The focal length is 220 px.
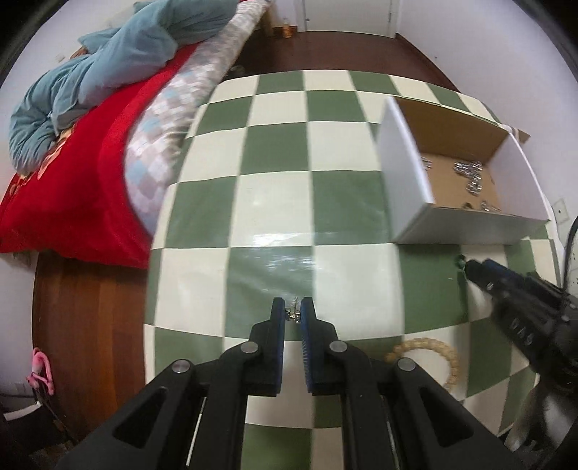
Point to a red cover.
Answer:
(72, 174)

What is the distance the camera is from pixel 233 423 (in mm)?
41

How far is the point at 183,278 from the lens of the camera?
191 millimetres

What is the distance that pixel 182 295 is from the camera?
0.608ft

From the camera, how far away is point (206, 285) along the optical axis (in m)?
0.187

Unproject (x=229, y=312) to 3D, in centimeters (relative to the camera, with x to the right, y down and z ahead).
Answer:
(-5.1, 5.7, 17.7)

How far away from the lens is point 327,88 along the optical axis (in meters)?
0.267

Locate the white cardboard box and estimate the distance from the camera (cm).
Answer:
(405,181), 14.8 cm

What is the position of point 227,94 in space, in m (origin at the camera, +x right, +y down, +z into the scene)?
(-0.103, -0.244, 0.286)

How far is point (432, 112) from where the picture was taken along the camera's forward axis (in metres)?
0.159

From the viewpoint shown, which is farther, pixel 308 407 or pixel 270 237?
pixel 270 237

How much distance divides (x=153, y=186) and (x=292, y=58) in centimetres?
146.9

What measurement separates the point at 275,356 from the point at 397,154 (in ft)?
0.561

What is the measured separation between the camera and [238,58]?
117.1cm

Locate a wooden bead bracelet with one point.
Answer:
[426, 356]

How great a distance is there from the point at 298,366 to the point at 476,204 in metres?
0.255

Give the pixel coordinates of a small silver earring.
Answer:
(292, 313)

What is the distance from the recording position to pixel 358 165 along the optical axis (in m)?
0.214

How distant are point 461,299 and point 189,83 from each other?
54.3 centimetres

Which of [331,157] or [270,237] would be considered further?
[331,157]
